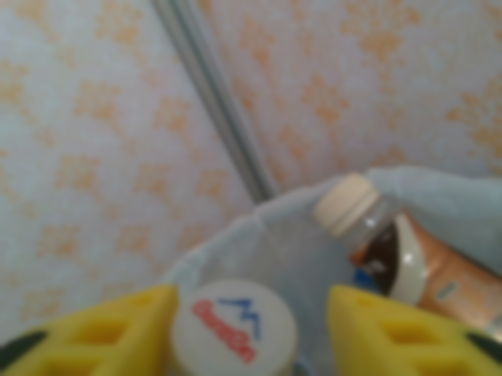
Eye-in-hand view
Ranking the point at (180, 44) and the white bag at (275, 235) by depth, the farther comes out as the point at (180, 44).
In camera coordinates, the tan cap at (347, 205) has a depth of 165 mm.
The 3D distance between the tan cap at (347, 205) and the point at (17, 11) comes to 379 mm.
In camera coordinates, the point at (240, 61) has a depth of 354 mm.
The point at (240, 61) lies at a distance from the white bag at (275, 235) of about 247 mm.
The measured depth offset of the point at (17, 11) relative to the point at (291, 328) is 233 mm.
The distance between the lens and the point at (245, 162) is 486 mm.
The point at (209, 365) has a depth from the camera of 72 mm.
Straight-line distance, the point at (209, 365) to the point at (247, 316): 16 mm.
